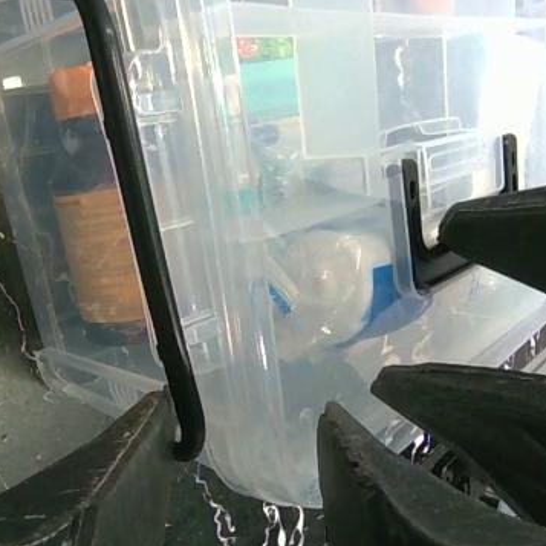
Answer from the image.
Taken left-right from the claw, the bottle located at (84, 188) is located six centimetres left.
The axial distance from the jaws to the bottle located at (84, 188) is nine centimetres.
